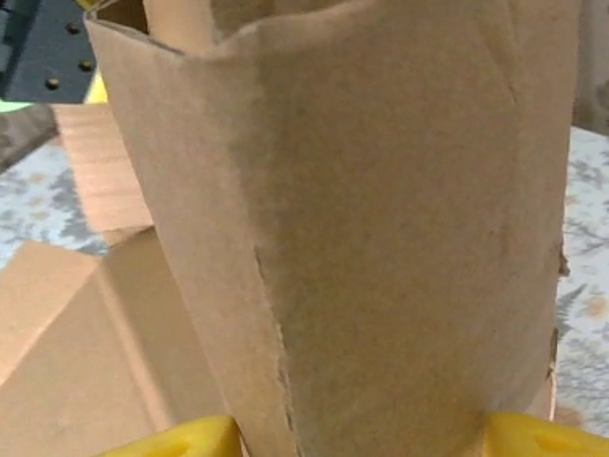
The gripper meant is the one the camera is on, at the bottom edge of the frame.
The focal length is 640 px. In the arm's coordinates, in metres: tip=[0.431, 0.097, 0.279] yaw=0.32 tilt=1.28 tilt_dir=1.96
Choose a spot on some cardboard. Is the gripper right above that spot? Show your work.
Cardboard: at (340, 83)
Spot straight below the gripper: (362, 444)
Offset right in the picture ≈ 0.013 m (measured parallel to the ground, though from here the point appears left of the landing spot)
Offset up in the picture ≈ 0.003 m
Picture right, in the arm's axes = (cos(yaw), sin(yaw)) = (cos(0.32), sin(0.32)) = (0.949, 0.315)
Picture up, in the arm's axes = (-sin(yaw), cos(yaw)) = (-0.315, 0.949)
Move = offset right × picture right + offset up × picture up = 0.013 × (0.949, 0.315) + 0.003 × (-0.315, 0.949) = (0.011, 0.007) m
New position = tip + move = (0.431, 0.097) + (0.011, 0.007) = (0.442, 0.104) m
Length of the move = √(0.011² + 0.007²) = 0.013 m
Lined up (within 0.02 m)? 0.013 < 0.02, so yes
